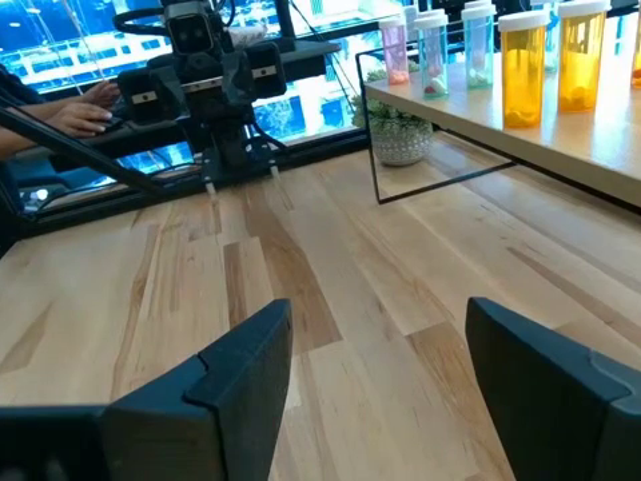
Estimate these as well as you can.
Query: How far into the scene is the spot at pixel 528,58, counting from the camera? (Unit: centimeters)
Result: 23.4 centimeters
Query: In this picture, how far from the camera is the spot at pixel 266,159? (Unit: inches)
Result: 28.8 inches
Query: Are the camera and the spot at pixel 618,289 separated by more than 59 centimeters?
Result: no
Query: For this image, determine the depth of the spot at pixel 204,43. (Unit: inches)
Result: 20.9 inches
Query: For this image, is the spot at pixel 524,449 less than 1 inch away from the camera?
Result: no
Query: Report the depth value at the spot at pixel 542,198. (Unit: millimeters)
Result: 487 millimeters
